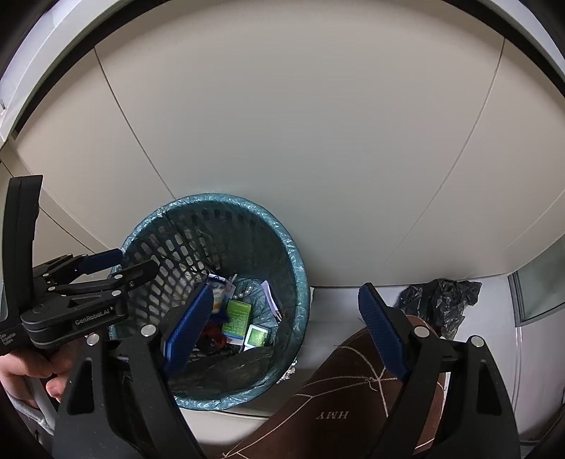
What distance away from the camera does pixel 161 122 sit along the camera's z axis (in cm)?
18.3

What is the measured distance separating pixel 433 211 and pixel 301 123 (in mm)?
237

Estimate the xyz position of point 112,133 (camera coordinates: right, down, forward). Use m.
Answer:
(-0.218, -0.120, 0.185)

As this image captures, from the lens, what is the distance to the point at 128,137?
19.4cm

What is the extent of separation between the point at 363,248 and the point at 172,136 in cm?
36.1

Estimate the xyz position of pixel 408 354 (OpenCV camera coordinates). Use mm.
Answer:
(43, 45, 60)

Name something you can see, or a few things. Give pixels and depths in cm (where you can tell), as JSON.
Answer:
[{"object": "crumpled black plastic bag", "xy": [441, 304], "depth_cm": 49.6}, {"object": "glass panel", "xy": [540, 282]}]

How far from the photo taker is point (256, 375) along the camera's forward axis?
0.633 feet

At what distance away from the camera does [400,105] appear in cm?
15.1

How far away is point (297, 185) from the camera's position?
0.854ft

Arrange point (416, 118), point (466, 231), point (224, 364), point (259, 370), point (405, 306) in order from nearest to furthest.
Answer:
point (416, 118) → point (259, 370) → point (224, 364) → point (466, 231) → point (405, 306)

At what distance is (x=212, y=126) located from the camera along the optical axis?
0.192m

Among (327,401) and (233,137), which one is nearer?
(327,401)

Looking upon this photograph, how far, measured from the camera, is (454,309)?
0.476 meters

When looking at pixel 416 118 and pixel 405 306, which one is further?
pixel 405 306

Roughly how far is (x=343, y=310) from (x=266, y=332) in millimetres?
337

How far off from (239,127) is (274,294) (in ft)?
1.087

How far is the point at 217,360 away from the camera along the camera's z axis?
30.3cm
